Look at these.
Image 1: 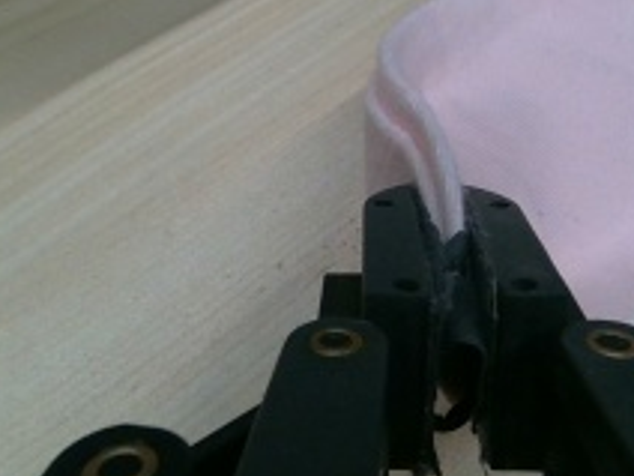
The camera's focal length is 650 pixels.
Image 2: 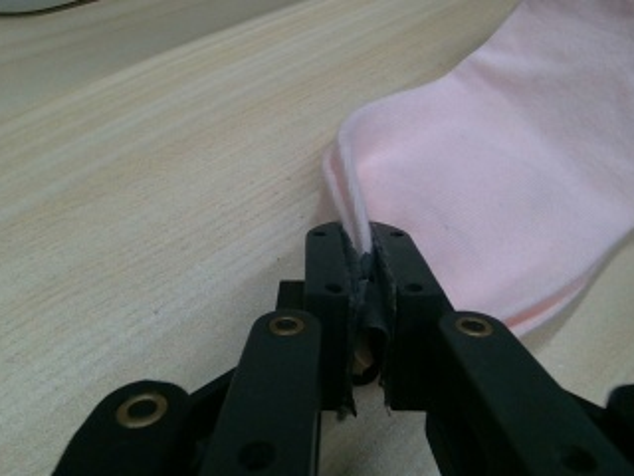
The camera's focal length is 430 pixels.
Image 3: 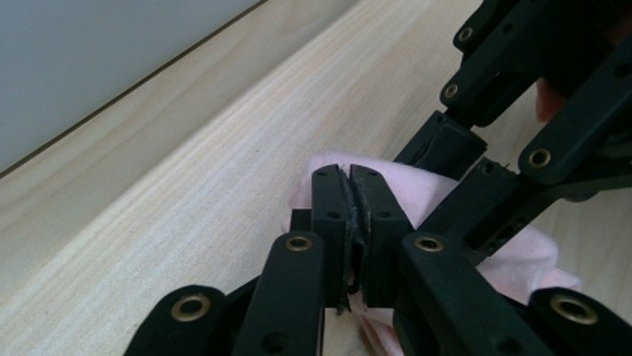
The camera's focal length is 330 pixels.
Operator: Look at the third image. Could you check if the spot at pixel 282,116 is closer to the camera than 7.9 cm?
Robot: No
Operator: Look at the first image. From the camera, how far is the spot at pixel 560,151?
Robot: About 12.7 cm
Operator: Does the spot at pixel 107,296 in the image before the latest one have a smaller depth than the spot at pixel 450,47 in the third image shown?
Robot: Yes
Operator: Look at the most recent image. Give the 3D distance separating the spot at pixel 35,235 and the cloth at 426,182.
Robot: About 14.1 cm
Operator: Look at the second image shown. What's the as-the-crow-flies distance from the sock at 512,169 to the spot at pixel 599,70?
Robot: About 7.1 cm
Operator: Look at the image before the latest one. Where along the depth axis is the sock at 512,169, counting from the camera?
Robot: About 13.7 cm
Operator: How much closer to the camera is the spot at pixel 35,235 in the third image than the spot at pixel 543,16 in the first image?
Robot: 3.1 cm
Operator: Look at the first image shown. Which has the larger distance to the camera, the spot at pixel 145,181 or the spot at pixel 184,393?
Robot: The spot at pixel 145,181
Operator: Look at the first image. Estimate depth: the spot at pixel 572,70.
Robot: About 14.1 cm
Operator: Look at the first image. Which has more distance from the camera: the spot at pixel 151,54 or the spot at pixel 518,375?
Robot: The spot at pixel 151,54
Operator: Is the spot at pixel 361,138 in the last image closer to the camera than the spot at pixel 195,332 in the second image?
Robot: No
